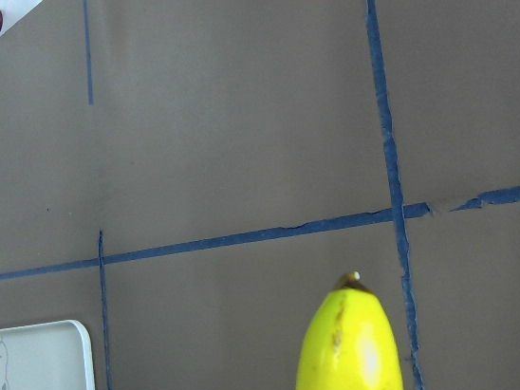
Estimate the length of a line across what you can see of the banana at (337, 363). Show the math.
Actual size ≈ 3.3 cm
Edges: (299, 363), (399, 363)
Size in the image = 399 − 299 = 100 px
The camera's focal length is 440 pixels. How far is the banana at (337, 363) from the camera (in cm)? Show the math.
Distance from the camera = focal length × actual size / size in the image = 440 × 3.3 / 100 = 14.5 cm
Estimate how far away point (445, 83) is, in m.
0.32
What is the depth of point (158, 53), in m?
0.50
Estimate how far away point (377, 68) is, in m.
0.35
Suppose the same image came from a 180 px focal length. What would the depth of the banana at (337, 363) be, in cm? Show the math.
Distance from the camera = focal length × actual size / size in the image = 180 × 3.3 / 100 = 5.9 cm
